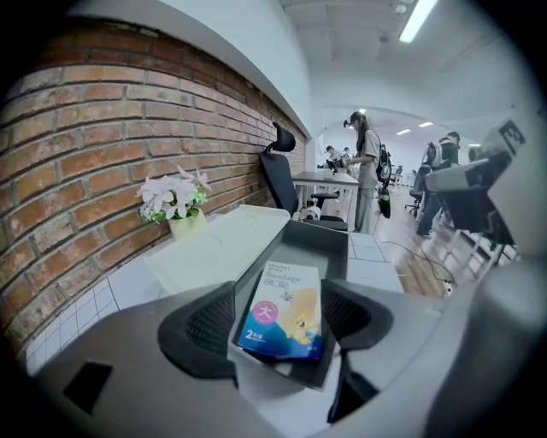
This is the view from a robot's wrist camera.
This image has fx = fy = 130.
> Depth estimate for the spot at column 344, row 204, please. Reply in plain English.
Looking through the camera, the spot at column 344, row 204 is about 9.8 feet away.
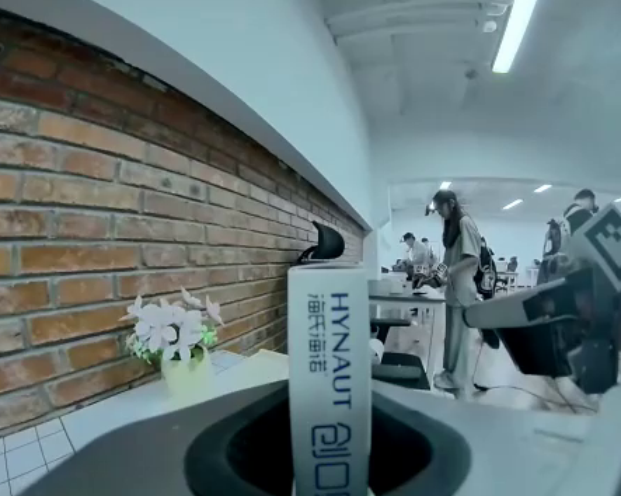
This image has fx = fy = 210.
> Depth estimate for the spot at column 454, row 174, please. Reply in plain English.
Looking through the camera, the spot at column 454, row 174 is about 8.0 feet away.
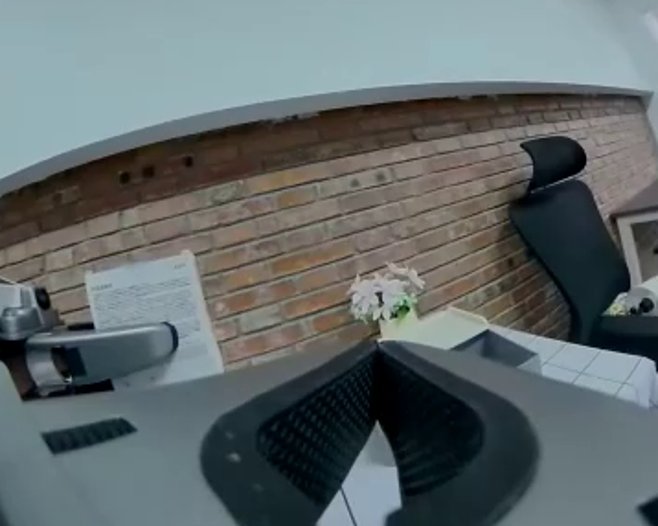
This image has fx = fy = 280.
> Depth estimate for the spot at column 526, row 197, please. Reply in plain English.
Looking through the camera, the spot at column 526, row 197 is about 2.7 feet away.
